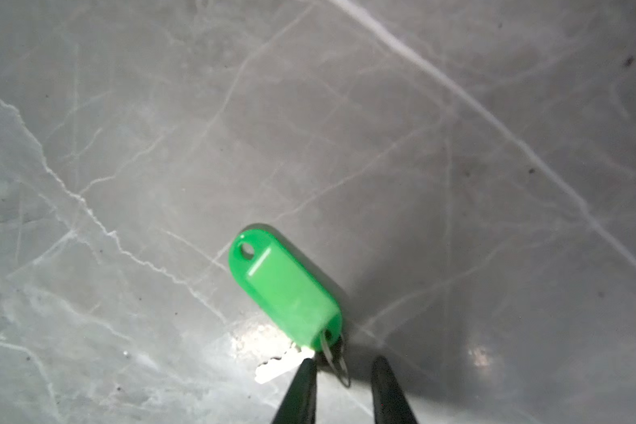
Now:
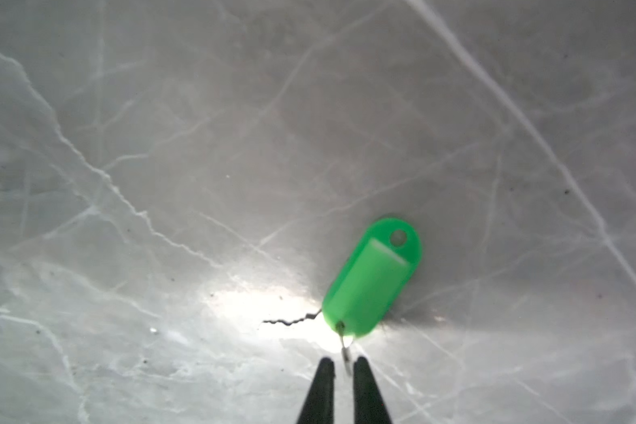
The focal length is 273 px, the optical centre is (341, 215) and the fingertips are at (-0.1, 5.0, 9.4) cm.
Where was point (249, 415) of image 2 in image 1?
out of view
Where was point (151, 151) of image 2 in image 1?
[118, 172]
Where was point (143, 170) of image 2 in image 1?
[112, 191]
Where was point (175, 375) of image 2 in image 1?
[146, 404]
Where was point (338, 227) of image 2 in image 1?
[289, 232]
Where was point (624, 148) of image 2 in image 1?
[591, 114]
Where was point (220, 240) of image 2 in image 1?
[181, 255]
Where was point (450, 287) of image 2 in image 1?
[417, 293]
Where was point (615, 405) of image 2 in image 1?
out of view
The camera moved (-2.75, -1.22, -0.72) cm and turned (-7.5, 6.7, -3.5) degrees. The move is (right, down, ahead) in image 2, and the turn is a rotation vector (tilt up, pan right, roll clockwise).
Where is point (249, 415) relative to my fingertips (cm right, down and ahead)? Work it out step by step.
Match in image 1: out of view, so can't triangulate
Depth ~ 12.7 cm
Right of the camera ~ -4.3 cm
Down from the camera ~ 8.7 cm
Offset = (right, down, depth) - fingertips = (-4.3, 8.7, 12.7) - (-0.1, 5.0, 9.4) = (-4.2, 3.7, 3.3) cm
Would closing now pinch that exact spot? no
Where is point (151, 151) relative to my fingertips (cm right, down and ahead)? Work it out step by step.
Match in image 1: (118, 172)
Lens distortion: small
Corrected for the turn = (118, 172) rotated by (7.5, -6.7, 3.5) degrees = (54, 110)
Shift in x = 54 - 151 = -97 px
Pixels from centre = 54 - 341 = -287 px
Depth = (focal length * move right - pixels from centre * move ahead) / shift = (273 * (-2.75) - (-287) * (-0.72)) / (-97) = (-750.75 - 206.64) / (-97) = -957.39 / (-97) = 9.9 cm
Right of the camera = (x - centre x) * depth / focal length = (151 - 341) * 9.9 / 273 = -6.9 cm
Down from the camera = (y - centre y) * depth / focal length = (151 - 215) * 9.9 / 273 = -2.3 cm
Offset = (right, down, depth) - fingertips = (-6.9, -2.3, 9.9) - (-0.1, 5.0, 9.4) = (-6.8, -7.3, 0.5) cm
Would closing now pinch that exact spot? no
